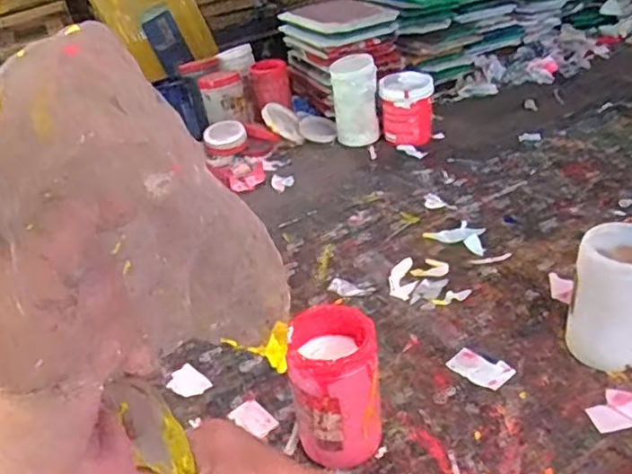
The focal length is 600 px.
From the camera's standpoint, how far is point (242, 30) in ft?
6.387

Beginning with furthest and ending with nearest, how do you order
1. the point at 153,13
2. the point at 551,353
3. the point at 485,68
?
the point at 153,13
the point at 485,68
the point at 551,353

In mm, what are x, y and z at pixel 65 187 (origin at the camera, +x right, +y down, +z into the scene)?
(-74, -15, 178)

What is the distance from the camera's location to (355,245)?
101.6 centimetres

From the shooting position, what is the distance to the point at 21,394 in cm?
17.7

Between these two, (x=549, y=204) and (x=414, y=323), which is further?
(x=549, y=204)

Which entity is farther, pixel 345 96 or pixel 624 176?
pixel 345 96

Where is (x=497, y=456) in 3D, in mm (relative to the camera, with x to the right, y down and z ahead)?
(199, 241, 662)

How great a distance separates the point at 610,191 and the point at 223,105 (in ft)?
2.619

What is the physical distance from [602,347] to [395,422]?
0.877ft

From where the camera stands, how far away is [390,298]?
2.924ft

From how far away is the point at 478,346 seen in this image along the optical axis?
2.619 ft

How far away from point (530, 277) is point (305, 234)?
37.7cm

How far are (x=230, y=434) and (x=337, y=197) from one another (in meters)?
0.827

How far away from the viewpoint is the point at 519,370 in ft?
2.473

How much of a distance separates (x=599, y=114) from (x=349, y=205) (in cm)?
61.8

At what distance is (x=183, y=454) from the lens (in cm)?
32.6

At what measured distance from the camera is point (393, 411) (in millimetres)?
724

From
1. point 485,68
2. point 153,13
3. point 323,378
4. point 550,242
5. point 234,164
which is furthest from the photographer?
point 153,13

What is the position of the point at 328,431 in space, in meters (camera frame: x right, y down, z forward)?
(0.013, 0.203, 0.630)

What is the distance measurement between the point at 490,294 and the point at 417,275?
112 millimetres

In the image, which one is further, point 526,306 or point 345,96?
point 345,96

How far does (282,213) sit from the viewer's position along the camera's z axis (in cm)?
113.2
